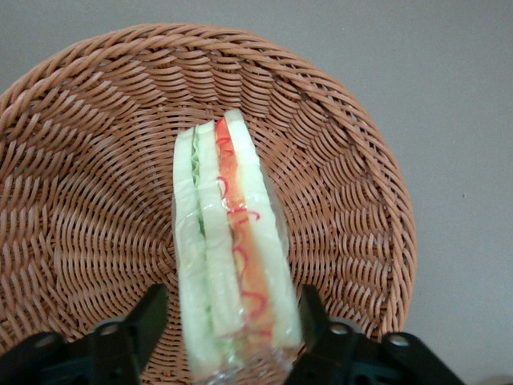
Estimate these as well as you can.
how much further does the gripper need to advance to be level with the round reddish-brown wicker basket at (80, 176)
Report lengths in cm.
Answer: About 7.3 cm
How far must I translate sideways so my jaws align with the sandwich at (228, 249), in cm?
Answer: 0.1 cm to the left
what correction lines the end effector up with the round reddish-brown wicker basket at (80, 176)? horizontal and vertical
Report lengths in cm.
Answer: 11.7 cm to the left, 5.6 cm up
